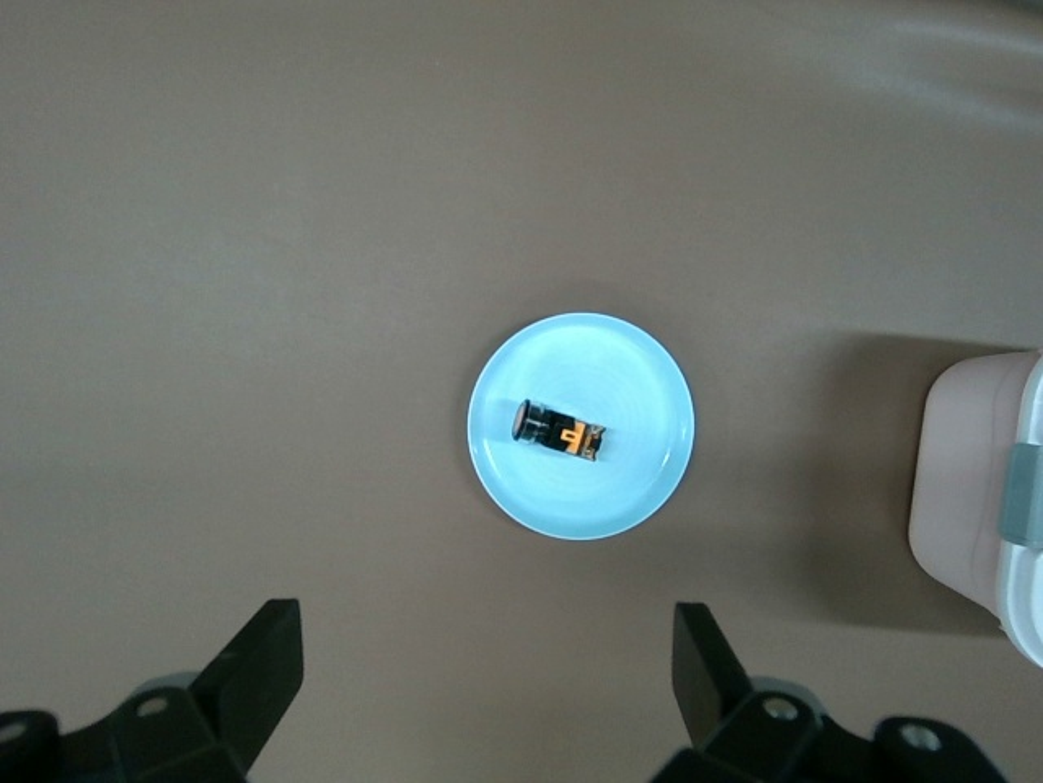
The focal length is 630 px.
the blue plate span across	185 millimetres
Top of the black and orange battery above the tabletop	39 millimetres
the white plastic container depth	456 millimetres
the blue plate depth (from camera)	528 millimetres
